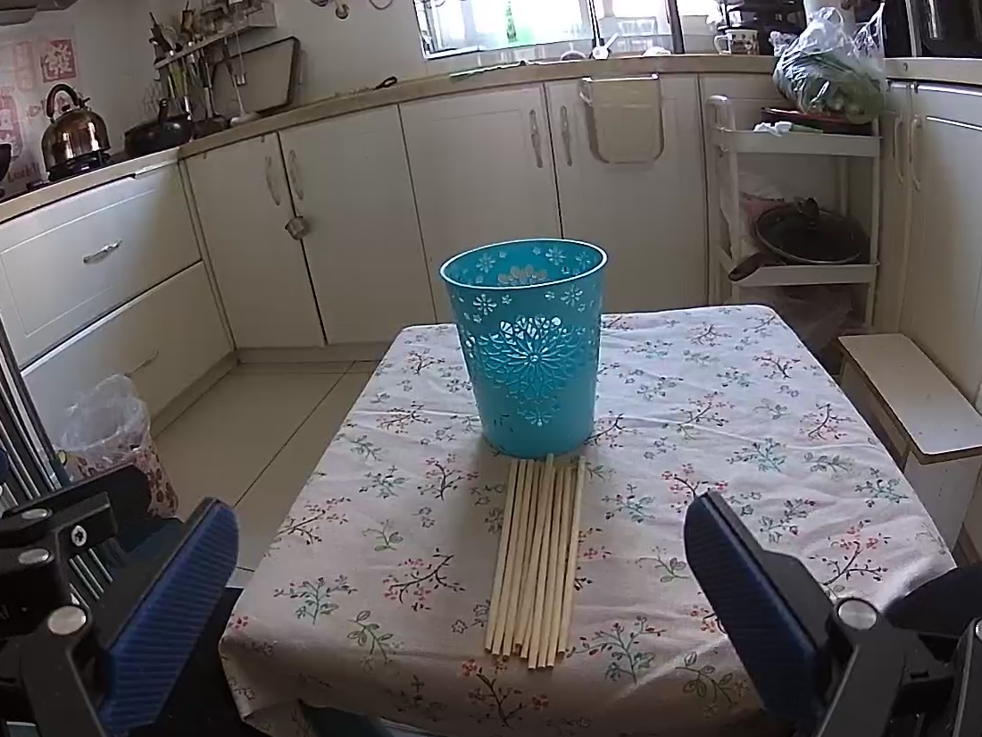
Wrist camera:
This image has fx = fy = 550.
[request] Rotating the image by a full turn, which half holds the shelf rack at (727,140), left or right?
[reply] right
[request] If you were aiming the camera, would you swing it left or right to put the kettle at (77,137) dead centre?
[reply] left
